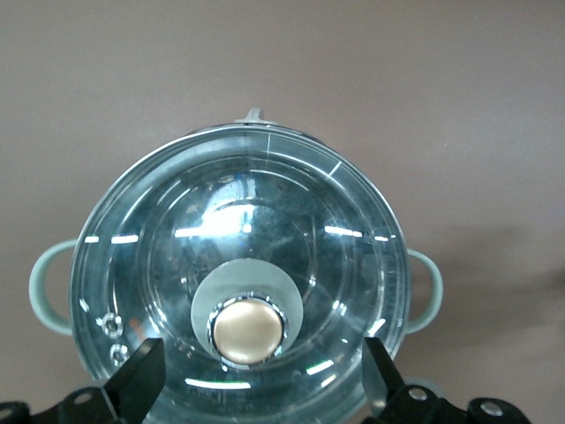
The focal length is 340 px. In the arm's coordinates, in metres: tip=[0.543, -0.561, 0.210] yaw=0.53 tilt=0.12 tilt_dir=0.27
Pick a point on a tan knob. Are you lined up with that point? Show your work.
Tan knob: pixel (248, 326)
Where the gripper would land: (260, 319)
Error right in the image ≈ -0.008 m
Error up in the image ≈ -0.004 m
Image right, in the arm's axes = (cos(yaw), sin(yaw)) = (cos(0.53), sin(0.53)) = (0.863, 0.506)
Image up, in the arm's axes = (-sin(yaw), cos(yaw)) = (-0.506, 0.863)
Move = error right * image right + error up * image up = -0.008 * (0.863, 0.506) + (-0.004) * (-0.506, 0.863) = (-0.005, -0.008) m
New position = tip + move = (0.543, -0.561) + (-0.005, -0.008) = (0.538, -0.569) m
Distance to move = sqrt((-0.005)^2 + (-0.008)^2) = 0.009 m
Lined up (within 0.02 m)? 0.009 < 0.02, so yes
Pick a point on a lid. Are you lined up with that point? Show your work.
Lid: pixel (242, 246)
Where the gripper would land: (260, 319)
Error right in the image ≈ -0.010 m
Error up in the image ≈ 0.029 m
Image right, in the arm's axes = (cos(yaw), sin(yaw)) = (cos(0.53), sin(0.53)) = (0.863, 0.506)
Image up, in the arm's axes = (-sin(yaw), cos(yaw)) = (-0.506, 0.863)
Move = error right * image right + error up * image up = -0.010 * (0.863, 0.506) + 0.029 * (-0.506, 0.863) = (-0.023, 0.020) m
New position = tip + move = (0.543, -0.561) + (-0.023, 0.020) = (0.520, -0.541) m
Distance to move = sqrt((-0.023)^2 + 0.020^2) = 0.030 m
Lined up (within 0.02 m)? 0.030 >= 0.02, so no
